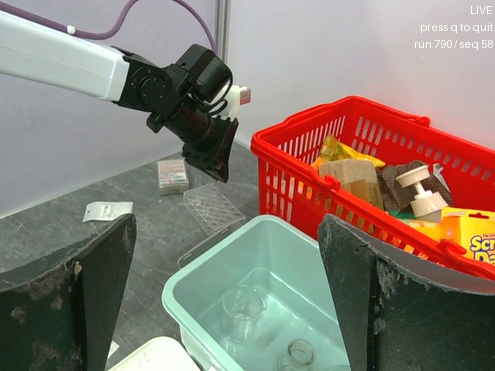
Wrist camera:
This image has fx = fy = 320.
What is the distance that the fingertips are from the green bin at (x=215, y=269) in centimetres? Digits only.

30.7

